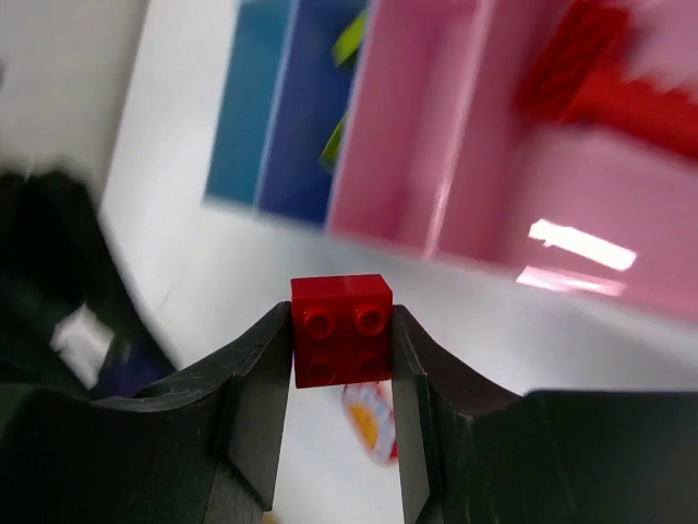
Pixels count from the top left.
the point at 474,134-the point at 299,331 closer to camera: The point at 299,331.
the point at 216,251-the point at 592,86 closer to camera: The point at 592,86.
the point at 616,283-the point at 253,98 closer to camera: The point at 616,283.
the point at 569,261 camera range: 24.0 cm.
